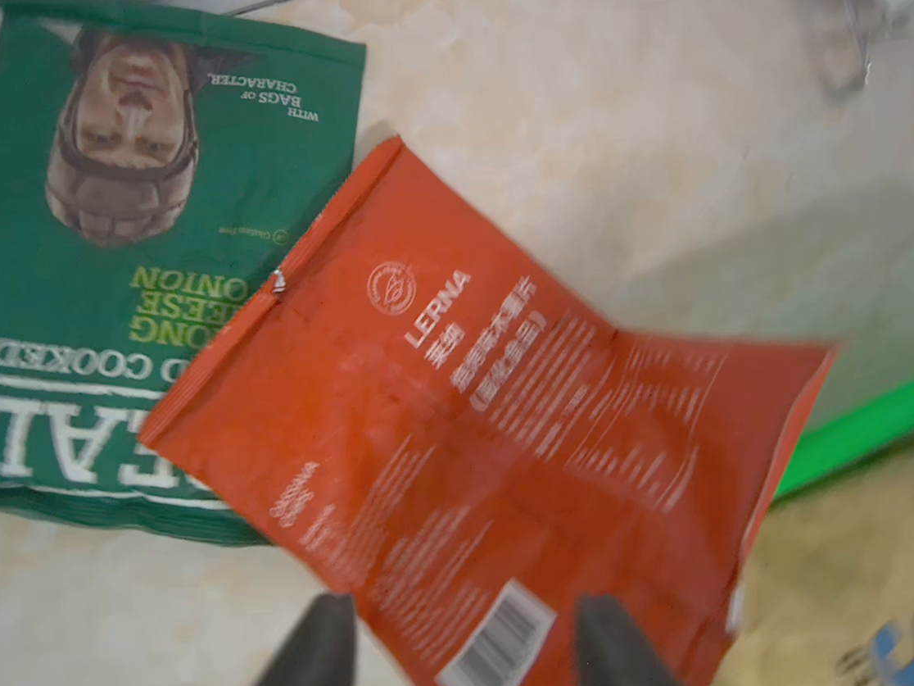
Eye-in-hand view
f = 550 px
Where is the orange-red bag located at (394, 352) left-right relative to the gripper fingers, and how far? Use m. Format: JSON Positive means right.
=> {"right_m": -0.027}
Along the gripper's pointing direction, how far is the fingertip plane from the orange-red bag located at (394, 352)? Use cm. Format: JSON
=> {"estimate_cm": 18.2}
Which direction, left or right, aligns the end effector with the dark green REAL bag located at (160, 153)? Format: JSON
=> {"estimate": "left"}
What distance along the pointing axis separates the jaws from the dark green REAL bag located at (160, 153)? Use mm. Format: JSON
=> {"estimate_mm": 224}
